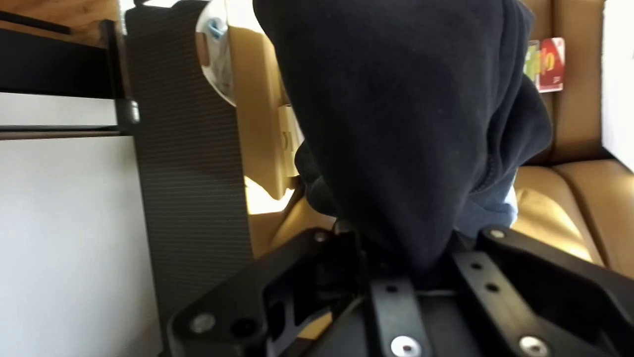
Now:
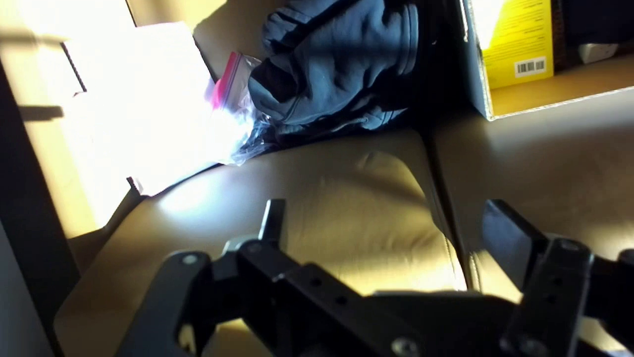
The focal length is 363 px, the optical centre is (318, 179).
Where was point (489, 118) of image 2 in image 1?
out of view
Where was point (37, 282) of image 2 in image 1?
[157, 241]
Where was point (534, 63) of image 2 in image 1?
out of view
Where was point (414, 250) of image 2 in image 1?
hidden
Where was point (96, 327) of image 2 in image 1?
hidden
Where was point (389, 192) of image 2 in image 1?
[546, 226]
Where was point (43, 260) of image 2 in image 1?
[166, 224]
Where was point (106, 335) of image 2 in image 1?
hidden
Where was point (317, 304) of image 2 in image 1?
on the gripper
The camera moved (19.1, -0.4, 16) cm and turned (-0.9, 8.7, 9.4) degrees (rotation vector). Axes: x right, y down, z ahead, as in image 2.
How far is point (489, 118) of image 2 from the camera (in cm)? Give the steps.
Same point in image 1: out of view, so can't triangulate
Depth by eye ≈ 50.7 cm
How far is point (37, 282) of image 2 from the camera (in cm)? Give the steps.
Same point in image 1: (157, 241)
Lens distortion: small
With the camera's turn undone = (157, 241) rotated by (0.9, -8.7, -9.4) degrees = (100, 272)
Shift in x = 100 - 37 = 63 px
Pixels from centre = 100 - 318 = -218 px
Depth = (focal length * move right - pixels from centre * move ahead) / shift = (363 * 19.1 - (-218) * 16) / 63 = (6933.3 - (-3488)) / 63 = 10421.3 / 63 = 165.4 cm
